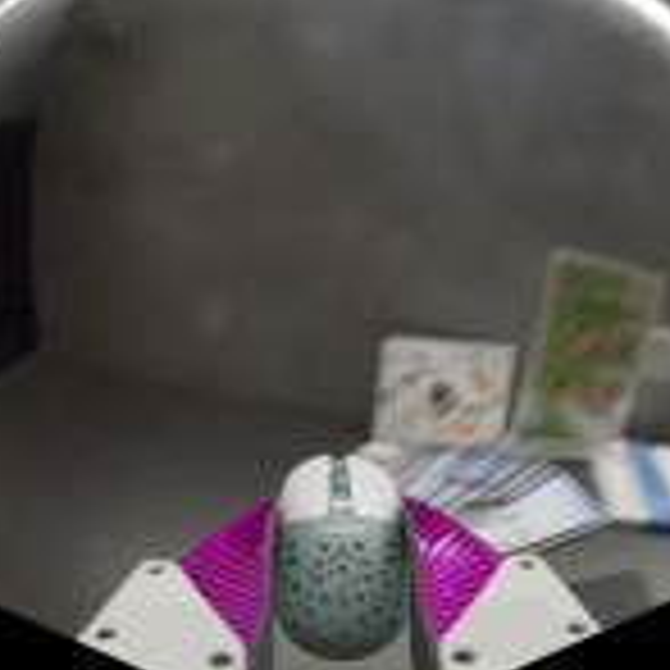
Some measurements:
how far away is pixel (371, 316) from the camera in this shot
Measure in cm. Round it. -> Approximately 59 cm
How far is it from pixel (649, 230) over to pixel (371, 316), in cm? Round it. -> Approximately 51 cm
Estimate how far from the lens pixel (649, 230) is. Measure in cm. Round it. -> Approximately 49 cm
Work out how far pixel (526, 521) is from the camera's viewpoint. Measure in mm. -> Approximately 408 mm
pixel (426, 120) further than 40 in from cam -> No
